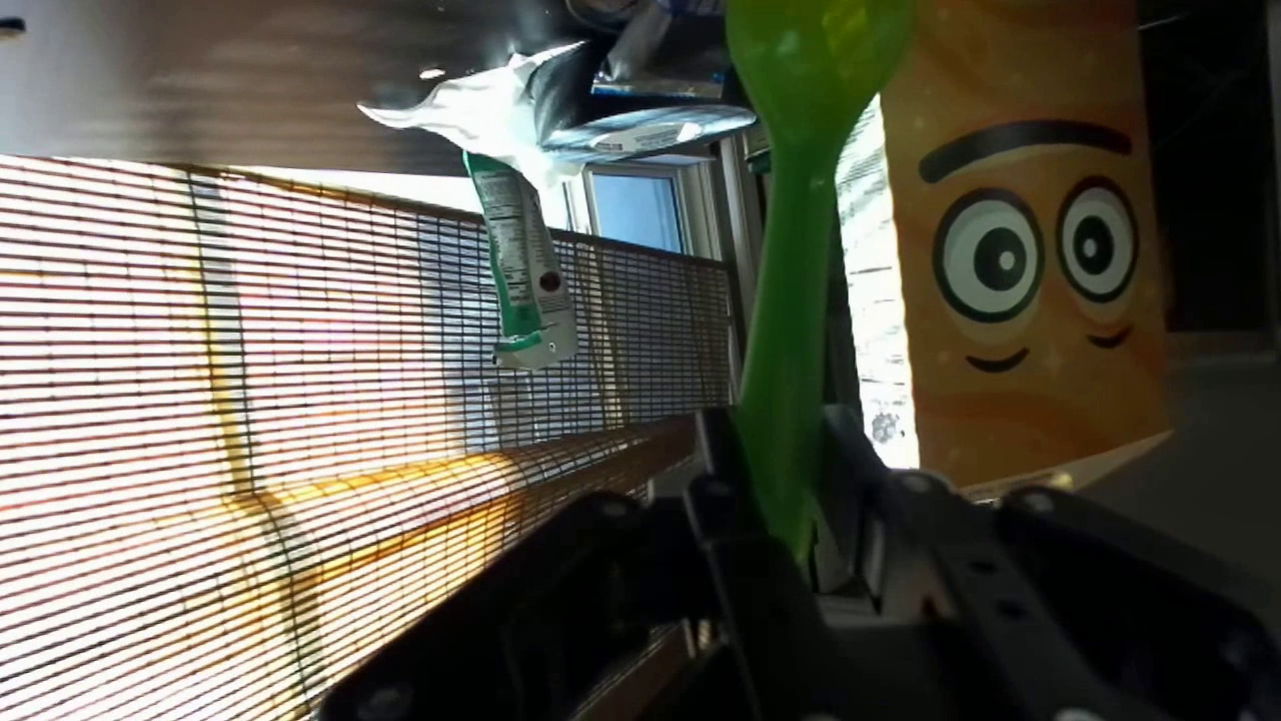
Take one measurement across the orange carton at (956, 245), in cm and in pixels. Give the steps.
True size ~ 18.8 cm
Opposite edges: (845, 256), (1155, 227)
Apparent size = sqrt((1155 - 845)**2 + (256 - 227)**2) = 311 px
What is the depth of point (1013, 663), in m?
0.077
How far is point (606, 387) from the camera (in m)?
1.737
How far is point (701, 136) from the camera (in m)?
0.540
